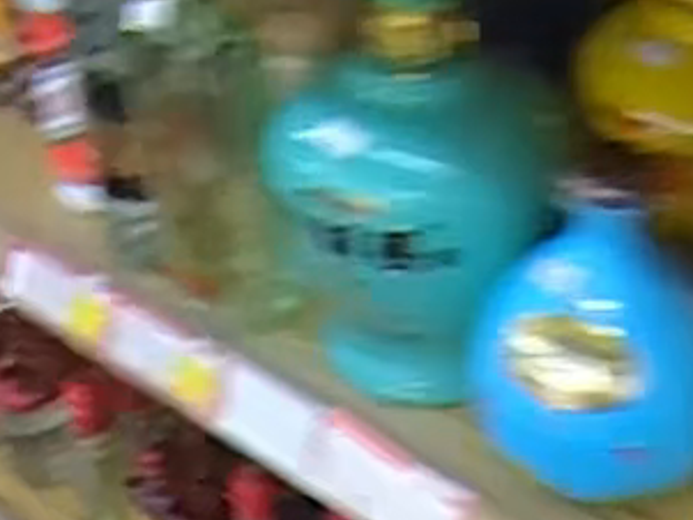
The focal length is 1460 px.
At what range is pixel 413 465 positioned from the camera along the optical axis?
2.214ft

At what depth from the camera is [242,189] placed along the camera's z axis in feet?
2.247

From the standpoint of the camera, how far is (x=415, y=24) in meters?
0.619

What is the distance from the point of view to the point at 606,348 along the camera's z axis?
0.583 meters

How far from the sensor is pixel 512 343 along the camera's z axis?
2.011 ft

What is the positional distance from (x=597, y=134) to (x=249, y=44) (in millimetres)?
163

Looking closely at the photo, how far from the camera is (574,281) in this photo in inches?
23.20

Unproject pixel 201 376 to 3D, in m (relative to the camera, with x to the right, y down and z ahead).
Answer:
(-0.073, 0.059, 0.746)

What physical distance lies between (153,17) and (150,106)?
0.174 feet

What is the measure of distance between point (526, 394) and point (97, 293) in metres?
0.285

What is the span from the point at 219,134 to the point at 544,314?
17.9 cm

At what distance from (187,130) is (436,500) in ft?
0.679

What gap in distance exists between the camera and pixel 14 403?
3.465ft

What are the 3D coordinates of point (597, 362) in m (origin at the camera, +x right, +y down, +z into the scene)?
(0.102, 0.042, 0.588)

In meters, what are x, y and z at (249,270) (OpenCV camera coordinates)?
(-0.047, 0.005, 0.718)

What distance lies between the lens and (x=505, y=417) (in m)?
0.622

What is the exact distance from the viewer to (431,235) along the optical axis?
2.060 ft
